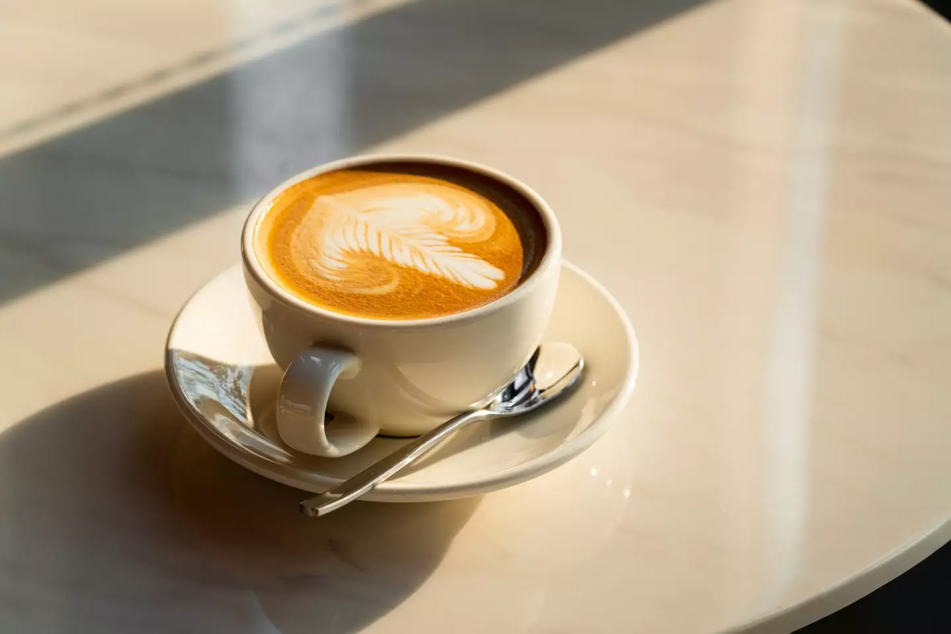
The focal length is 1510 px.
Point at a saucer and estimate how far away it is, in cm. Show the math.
Location: (455, 467)
Edge pixels: (173, 391), (622, 403)
Apparent size = sqrt((622 - 173)^2 + (403 - 391)^2) = 449 px
Real size ≈ 14.7 cm
Distance from the camera = focal length * real size / apparent size = 1510 * 14.7 / 449 = 49.4 cm
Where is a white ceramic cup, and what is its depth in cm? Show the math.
Location: (393, 349)
Edge pixels: (284, 372), (553, 300)
Apparent size = sqrt((553 - 284)^2 + (372 - 300)^2) = 278 px
Real size ≈ 8.6 cm
Distance from the camera = focal length * real size / apparent size = 1510 * 8.6 / 278 = 46.7 cm
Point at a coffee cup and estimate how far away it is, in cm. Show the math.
Location: (395, 292)
Edge pixels: (279, 363), (544, 201)
Apparent size = sqrt((544 - 279)^2 + (363 - 201)^2) = 311 px
Real size ≈ 10.0 cm
Distance from the camera = focal length * real size / apparent size = 1510 * 10.0 / 311 = 48.6 cm
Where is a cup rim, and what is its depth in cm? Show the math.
Location: (400, 324)
Edge pixels: (241, 244), (560, 238)
Apparent size = sqrt((560 - 241)^2 + (244 - 238)^2) = 319 px
Real size ≈ 10.4 cm
Distance from the camera = focal length * real size / apparent size = 1510 * 10.4 / 319 = 49.2 cm
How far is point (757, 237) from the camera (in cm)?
61.8
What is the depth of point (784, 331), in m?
0.56
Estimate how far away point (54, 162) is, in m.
0.66
